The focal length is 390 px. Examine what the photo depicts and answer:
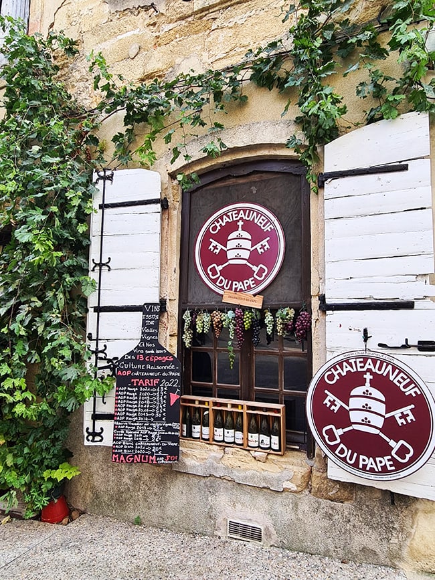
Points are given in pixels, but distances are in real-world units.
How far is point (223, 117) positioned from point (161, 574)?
3.17 metres

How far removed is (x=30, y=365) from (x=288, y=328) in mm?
2469

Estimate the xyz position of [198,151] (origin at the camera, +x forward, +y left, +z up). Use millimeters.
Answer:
(3029, 150, 1089)

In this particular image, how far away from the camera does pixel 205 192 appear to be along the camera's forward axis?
3.16 meters

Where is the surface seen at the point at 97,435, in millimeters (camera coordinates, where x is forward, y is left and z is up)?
(2939, 916, -1108)

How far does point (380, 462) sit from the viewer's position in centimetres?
217

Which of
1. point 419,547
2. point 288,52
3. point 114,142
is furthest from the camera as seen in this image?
point 114,142

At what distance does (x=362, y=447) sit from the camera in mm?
2227

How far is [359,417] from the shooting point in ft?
7.39

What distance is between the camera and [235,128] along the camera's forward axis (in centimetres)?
293

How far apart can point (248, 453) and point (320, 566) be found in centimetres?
77

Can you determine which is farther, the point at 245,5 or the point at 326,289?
the point at 245,5

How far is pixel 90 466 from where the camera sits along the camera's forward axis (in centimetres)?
319

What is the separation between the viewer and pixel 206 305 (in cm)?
299

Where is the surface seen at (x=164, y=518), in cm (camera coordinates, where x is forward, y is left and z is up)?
(288, 39, -171)

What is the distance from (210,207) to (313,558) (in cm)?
255

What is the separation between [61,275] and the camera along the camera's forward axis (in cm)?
314

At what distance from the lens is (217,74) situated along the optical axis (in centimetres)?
285

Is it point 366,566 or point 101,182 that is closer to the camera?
point 366,566

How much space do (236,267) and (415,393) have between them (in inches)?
56.0

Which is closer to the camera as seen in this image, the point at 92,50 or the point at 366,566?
the point at 366,566

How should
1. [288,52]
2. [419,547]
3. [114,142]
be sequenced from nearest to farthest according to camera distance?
1. [419,547]
2. [288,52]
3. [114,142]

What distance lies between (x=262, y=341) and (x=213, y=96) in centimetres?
195
